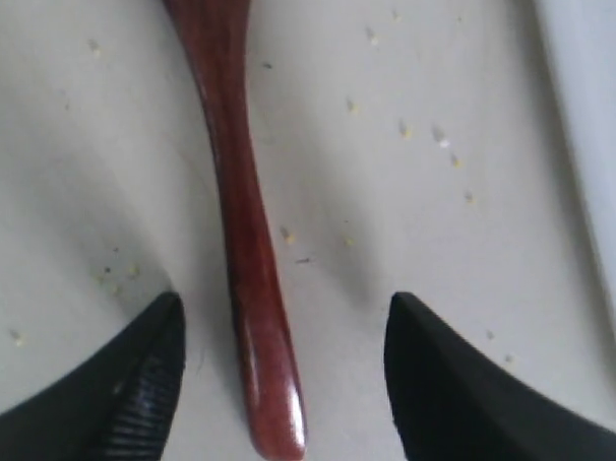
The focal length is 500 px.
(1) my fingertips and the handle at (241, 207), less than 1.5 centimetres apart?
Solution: No
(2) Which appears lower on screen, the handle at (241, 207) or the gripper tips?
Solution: The gripper tips
